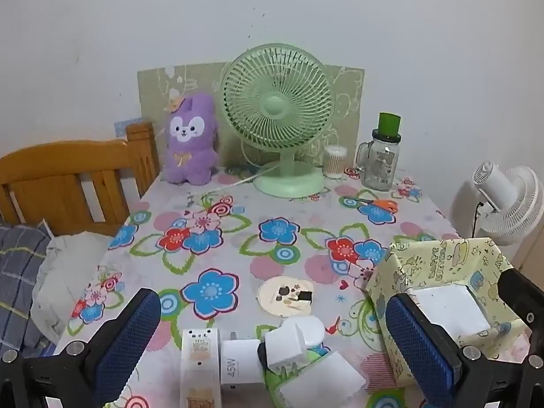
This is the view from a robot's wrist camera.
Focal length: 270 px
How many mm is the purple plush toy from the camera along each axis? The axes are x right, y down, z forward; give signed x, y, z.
-189, -200, 602
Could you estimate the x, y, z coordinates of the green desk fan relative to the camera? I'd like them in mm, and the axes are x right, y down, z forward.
10, -212, 439
